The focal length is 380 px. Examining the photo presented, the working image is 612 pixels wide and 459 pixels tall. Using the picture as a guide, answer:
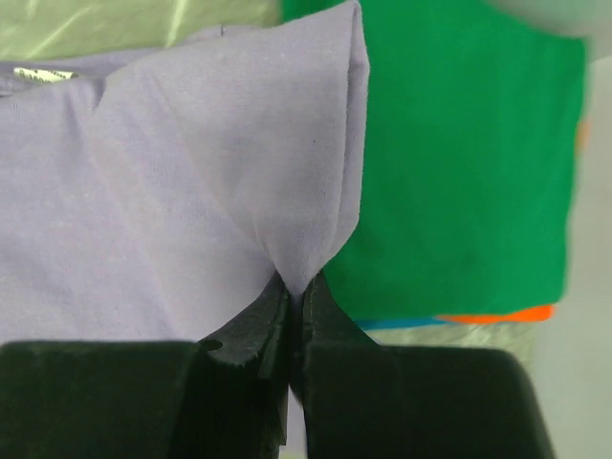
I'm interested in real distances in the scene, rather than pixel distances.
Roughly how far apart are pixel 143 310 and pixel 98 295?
0.026 metres

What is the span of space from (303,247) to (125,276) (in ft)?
0.342

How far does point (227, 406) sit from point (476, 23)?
0.801ft

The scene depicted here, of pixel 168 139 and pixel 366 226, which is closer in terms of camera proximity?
pixel 168 139

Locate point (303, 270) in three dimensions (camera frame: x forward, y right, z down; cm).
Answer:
(12.5, -0.3, 1.4)

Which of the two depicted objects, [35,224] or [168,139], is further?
[35,224]

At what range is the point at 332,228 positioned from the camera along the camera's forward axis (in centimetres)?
12.8

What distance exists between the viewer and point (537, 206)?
26.3cm

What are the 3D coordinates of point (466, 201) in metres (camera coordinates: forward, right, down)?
(0.225, 0.092, -0.016)

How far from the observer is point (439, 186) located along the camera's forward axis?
21.3 cm

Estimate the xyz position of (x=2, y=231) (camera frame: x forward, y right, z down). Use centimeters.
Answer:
(17.9, -15.0, 0.2)

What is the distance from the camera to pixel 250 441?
0.060m

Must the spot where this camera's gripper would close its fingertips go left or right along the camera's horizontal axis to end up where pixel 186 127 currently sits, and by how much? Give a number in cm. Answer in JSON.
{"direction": "left", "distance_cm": 4.5}

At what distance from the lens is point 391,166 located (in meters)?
0.196

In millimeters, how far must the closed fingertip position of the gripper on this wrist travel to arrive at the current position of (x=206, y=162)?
59

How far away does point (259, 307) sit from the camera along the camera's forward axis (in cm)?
10.0

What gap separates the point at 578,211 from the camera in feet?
1.198

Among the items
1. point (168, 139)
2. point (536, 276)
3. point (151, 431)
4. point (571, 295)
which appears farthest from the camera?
point (571, 295)

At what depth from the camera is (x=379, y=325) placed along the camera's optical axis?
0.269 meters

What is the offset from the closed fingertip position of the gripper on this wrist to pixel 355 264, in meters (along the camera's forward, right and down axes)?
(0.050, 0.027, 0.001)

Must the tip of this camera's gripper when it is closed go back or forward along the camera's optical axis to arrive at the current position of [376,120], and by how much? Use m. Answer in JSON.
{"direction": "forward", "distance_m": 0.039}

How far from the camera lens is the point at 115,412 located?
30mm

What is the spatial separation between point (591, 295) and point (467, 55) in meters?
0.280

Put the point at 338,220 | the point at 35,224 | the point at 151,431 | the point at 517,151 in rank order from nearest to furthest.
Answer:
the point at 151,431
the point at 338,220
the point at 35,224
the point at 517,151

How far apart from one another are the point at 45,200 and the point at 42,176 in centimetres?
1.1

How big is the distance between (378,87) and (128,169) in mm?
124

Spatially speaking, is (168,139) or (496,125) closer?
(168,139)
